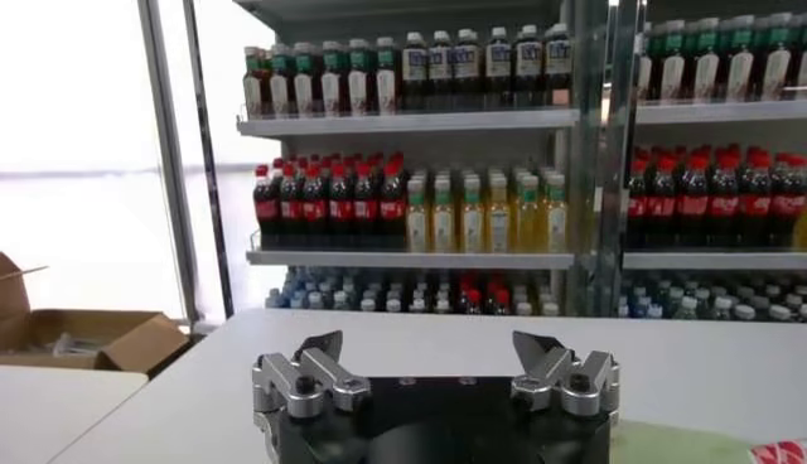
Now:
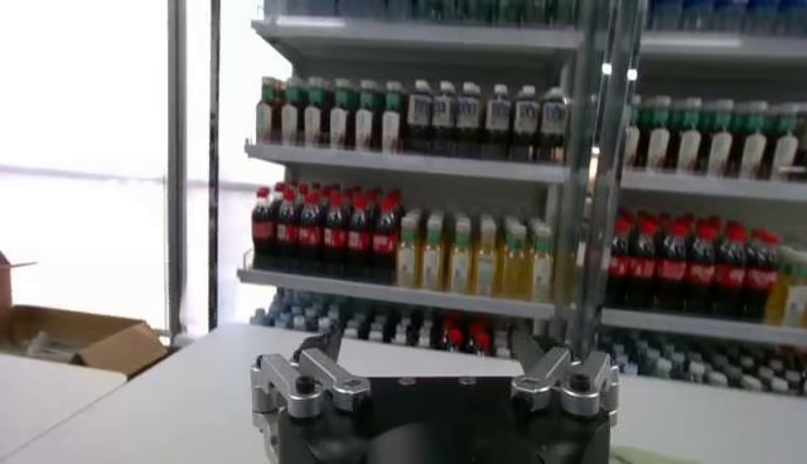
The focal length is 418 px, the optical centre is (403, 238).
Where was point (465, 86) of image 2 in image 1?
[461, 33]
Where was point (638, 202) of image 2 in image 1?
[650, 138]
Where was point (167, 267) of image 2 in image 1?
[176, 257]
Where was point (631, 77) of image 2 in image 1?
[641, 3]
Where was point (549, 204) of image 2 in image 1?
[558, 150]
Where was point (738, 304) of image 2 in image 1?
[764, 233]
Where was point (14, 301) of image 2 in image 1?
[32, 307]
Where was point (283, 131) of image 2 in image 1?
[274, 104]
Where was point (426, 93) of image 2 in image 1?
[420, 46]
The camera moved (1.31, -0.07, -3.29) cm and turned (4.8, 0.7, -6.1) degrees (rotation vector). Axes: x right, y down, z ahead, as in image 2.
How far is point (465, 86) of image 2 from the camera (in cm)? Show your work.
Same point in image 1: (461, 33)
Lens distortion: small
Without the rotation = (461, 33) rotated by (-4.8, -0.7, 6.1) degrees = (473, 82)
Parallax in x = 473 - 465 = 8 px, too small to triangulate
Depth by eye ≈ 109.3 cm
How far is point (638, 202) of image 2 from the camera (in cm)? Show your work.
Same point in image 1: (650, 138)
Lens distortion: small
Without the rotation = (650, 138) rotated by (-4.8, -0.7, 6.1) degrees = (647, 201)
Parallax in x = 647 - 638 = 9 px, too small to triangulate
Depth by eye ≈ 134.8 cm
